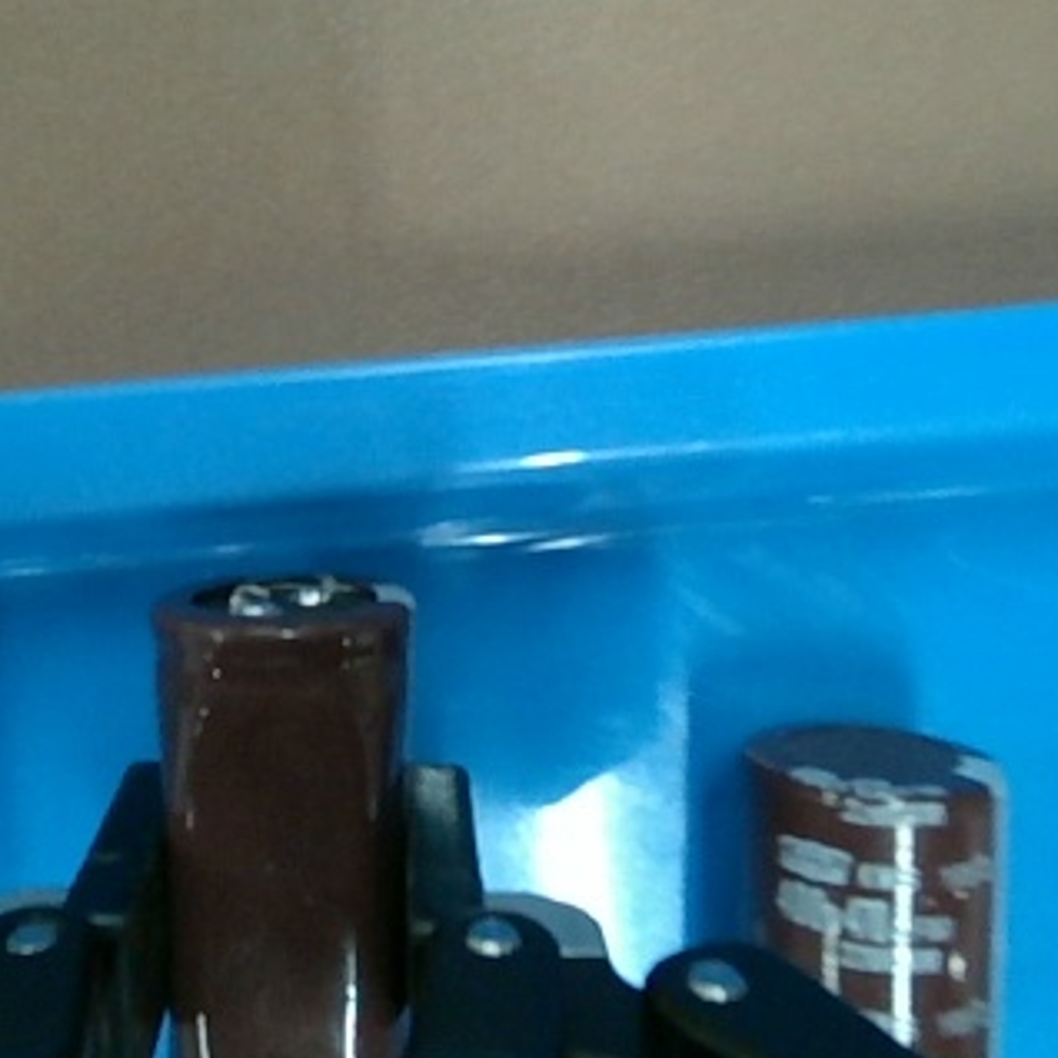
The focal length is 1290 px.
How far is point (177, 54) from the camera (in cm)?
16.5
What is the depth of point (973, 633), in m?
0.167
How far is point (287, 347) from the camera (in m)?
0.166
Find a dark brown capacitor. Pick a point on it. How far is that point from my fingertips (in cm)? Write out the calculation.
Where the fingertips would meet: at (292, 891), depth ≈ 16.4 cm
Dark brown capacitor: at (277, 670), depth ≈ 13.2 cm
Forward = object depth - fingertip depth = 13.2 - 16.4 = -3.2 cm
Right of the fingertips ≈ 0.1 cm
Down from the fingertips ≈ -3.5 cm
Straight-line distance = √(forward² + right² + down²) = √((-3.2)² + 0.1² + (-3.5)²) = 4.7 cm
